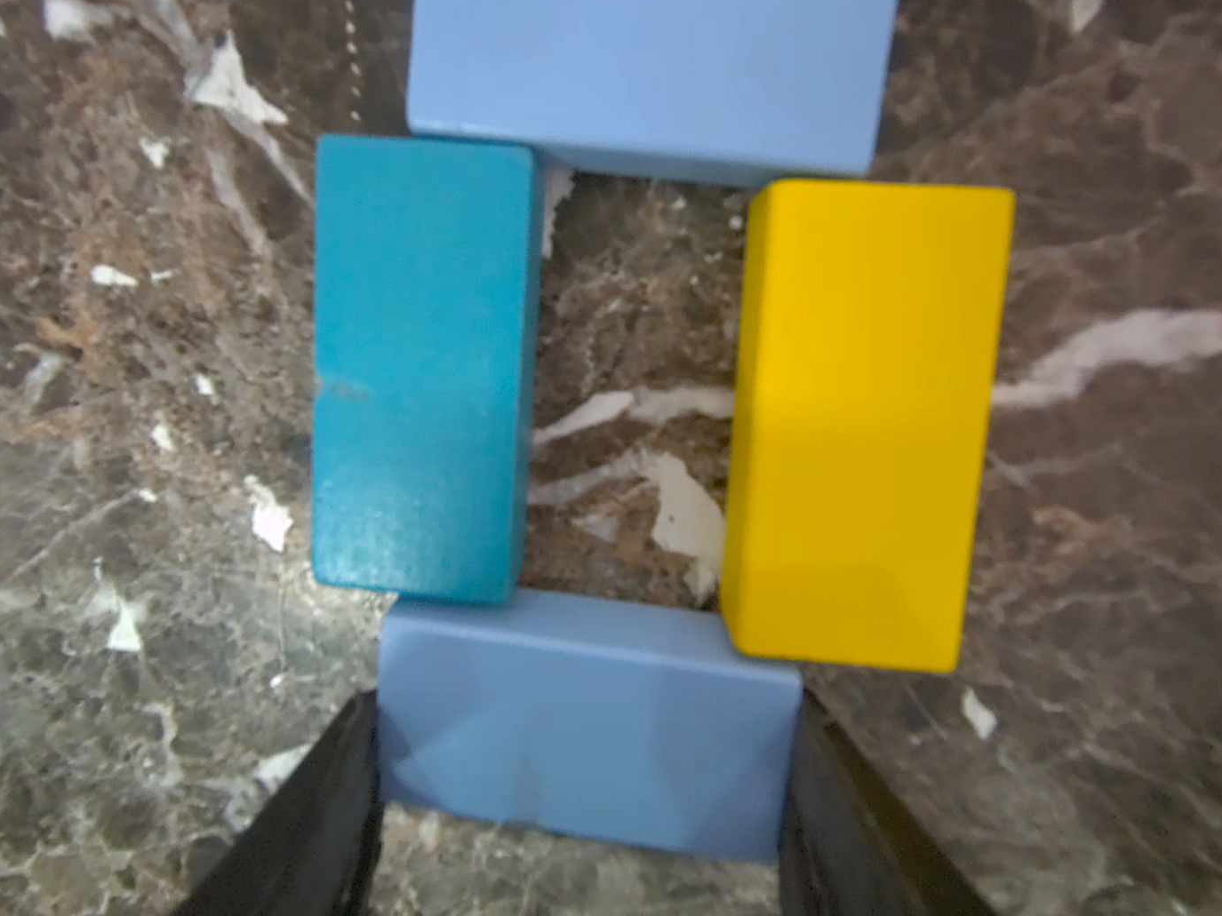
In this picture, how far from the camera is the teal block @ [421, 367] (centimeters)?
8.3
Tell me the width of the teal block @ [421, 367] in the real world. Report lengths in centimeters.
3.1
